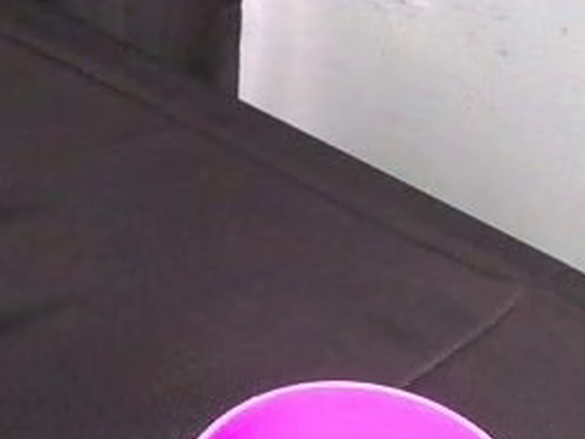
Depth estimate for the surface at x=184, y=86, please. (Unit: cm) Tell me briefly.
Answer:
66.1 centimetres from the camera.
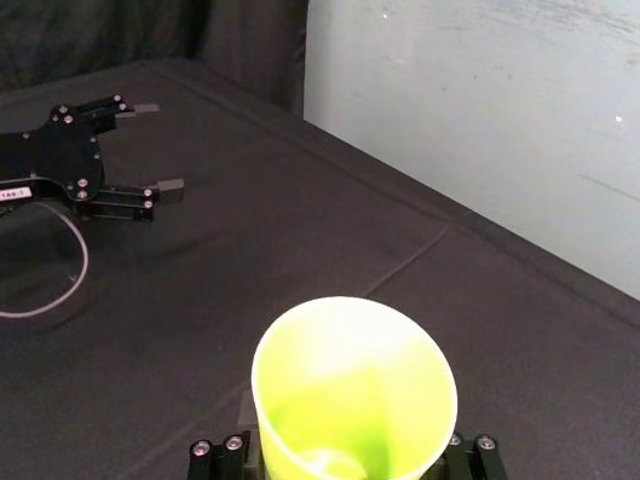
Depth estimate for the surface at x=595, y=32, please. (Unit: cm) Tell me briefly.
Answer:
60.0 centimetres from the camera.
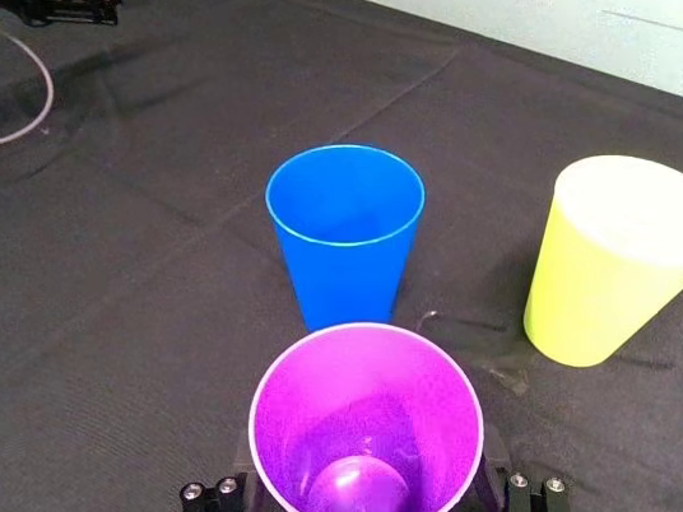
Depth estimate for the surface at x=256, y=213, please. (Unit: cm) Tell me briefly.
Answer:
32.0 centimetres from the camera.
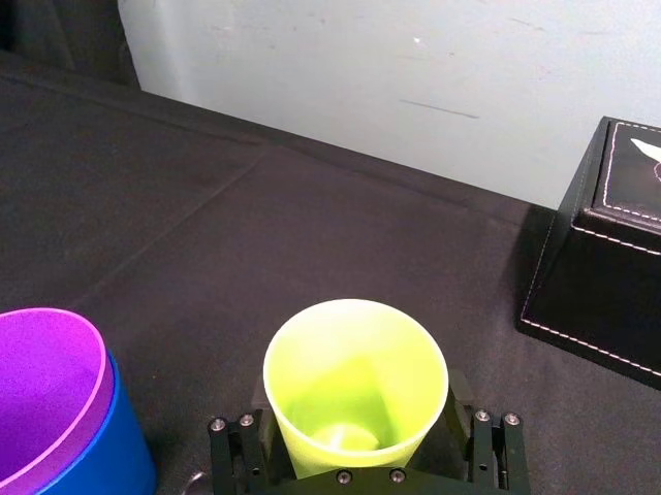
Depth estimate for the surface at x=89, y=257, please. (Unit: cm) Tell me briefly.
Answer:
29.7 centimetres from the camera.
